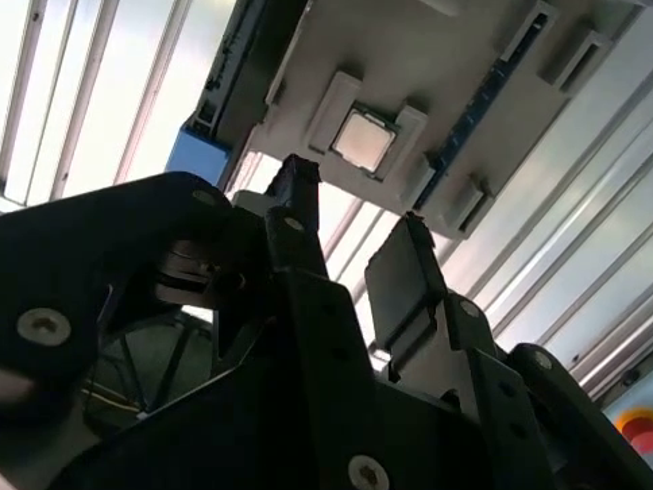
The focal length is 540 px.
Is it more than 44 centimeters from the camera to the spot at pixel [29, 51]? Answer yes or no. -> No.
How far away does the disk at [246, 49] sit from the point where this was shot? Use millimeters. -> Roughly 185 millimeters.
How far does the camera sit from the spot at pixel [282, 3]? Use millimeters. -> It's roughly 177 millimeters from the lens.
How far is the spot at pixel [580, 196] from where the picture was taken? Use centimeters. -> 38.1 centimeters from the camera.
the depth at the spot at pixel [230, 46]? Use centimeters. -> 18.7 centimeters.
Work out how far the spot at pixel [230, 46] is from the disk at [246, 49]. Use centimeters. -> Roughly 0.6 centimeters.
